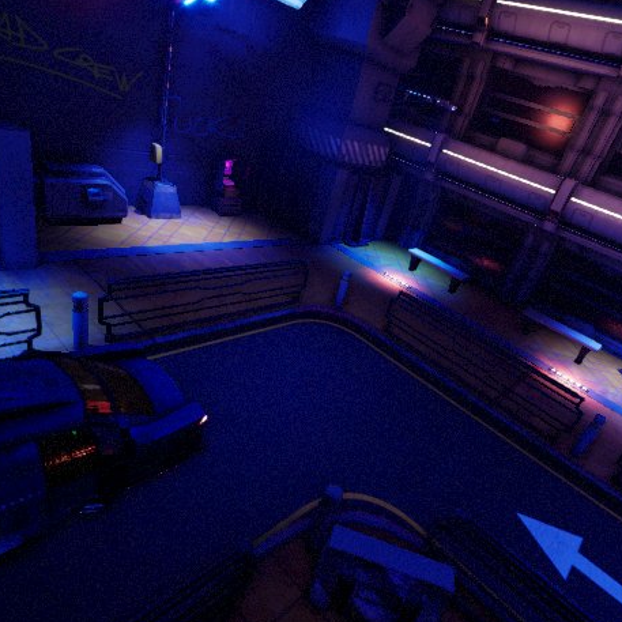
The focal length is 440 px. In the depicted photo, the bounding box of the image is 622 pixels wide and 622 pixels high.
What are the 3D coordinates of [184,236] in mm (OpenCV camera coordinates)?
(-3768, -2229, 13856)

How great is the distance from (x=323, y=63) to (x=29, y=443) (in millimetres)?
15585

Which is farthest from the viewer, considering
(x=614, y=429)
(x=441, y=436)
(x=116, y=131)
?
(x=116, y=131)

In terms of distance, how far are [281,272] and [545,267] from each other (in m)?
9.62

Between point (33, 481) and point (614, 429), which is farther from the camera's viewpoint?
point (614, 429)

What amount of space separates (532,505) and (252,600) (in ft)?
17.3

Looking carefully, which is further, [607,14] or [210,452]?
[607,14]

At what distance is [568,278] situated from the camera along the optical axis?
15.0 metres

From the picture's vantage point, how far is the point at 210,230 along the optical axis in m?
14.8

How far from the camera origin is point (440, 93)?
685 inches

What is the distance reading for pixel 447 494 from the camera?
7102mm

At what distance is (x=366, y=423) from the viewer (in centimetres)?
829

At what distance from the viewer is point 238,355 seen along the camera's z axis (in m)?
9.32

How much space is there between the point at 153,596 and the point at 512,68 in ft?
58.9

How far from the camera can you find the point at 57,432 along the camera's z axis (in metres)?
4.58

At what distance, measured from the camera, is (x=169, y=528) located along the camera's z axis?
5.63m

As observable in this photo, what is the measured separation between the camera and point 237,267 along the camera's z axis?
969 cm

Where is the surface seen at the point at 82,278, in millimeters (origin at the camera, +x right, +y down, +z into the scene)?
(-4980, -681, 10234)

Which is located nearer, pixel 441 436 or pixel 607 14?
pixel 441 436

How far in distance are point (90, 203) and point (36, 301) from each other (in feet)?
13.6

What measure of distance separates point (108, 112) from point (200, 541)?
12302mm

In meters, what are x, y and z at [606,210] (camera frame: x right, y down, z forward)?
(9.19, -3.12, 12.86)

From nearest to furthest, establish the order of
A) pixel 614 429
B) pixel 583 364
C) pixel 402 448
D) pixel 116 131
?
pixel 402 448
pixel 614 429
pixel 583 364
pixel 116 131
